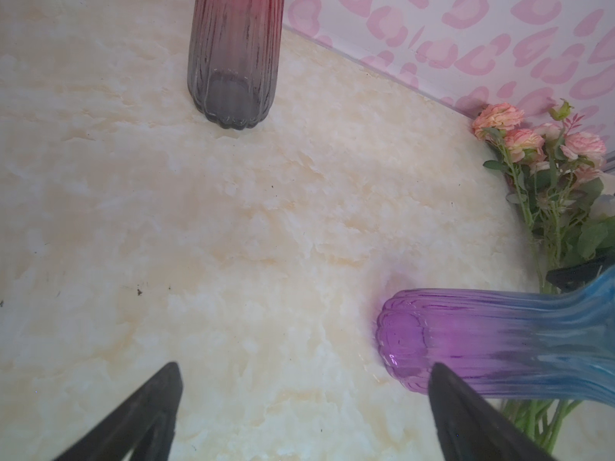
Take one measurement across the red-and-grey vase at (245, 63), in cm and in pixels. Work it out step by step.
Physical size ~ 9.4 cm
Opposite edges: (188, 58), (278, 66)
Size in the image = sqrt((278 - 188)**2 + (66 - 58)**2) = 90 px
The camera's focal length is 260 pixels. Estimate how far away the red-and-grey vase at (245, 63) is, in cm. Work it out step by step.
Distance from the camera = focal length * physical size / size in the image = 260 * 9.4 / 90 = 27.2 cm
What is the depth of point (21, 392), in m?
0.196
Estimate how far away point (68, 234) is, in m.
0.238
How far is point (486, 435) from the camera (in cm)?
6.5
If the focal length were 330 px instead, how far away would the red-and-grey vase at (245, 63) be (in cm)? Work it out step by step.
Distance from the camera = focal length * physical size / size in the image = 330 * 9.4 / 90 = 34.5 cm
